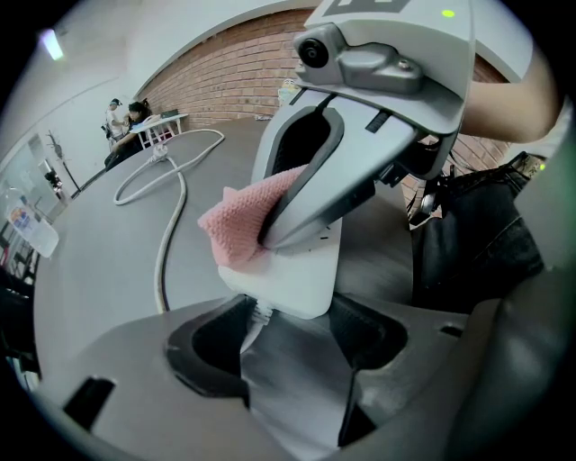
Quick one: pixel column 166, row 256 nearer the lens than pixel column 296, row 300? Answer yes or no.
Answer:
no
depth from camera for the power strip near column 301, row 279
Answer in metres. Round it.
Answer:
0.09 metres.
Would you say pixel column 281, row 176 sits under 0.2 metres away from the camera? Answer yes or no.
Answer:
yes
So is pixel column 294, row 185 further from the camera than 0.04 metres, would you say? Answer yes or no.
Answer:
yes
Has pixel column 302, row 208 got more than 0.1 metres of space between it and the camera? Answer yes or no.
Answer:
no
Determine whether pixel column 247, row 279 is located at a distance greater than 0.04 metres from the camera. Answer yes or no.
Answer:
yes
Can you tell if pixel column 230, row 274 is more than 0.2 metres away from the camera? Answer yes or no.
Answer:
no
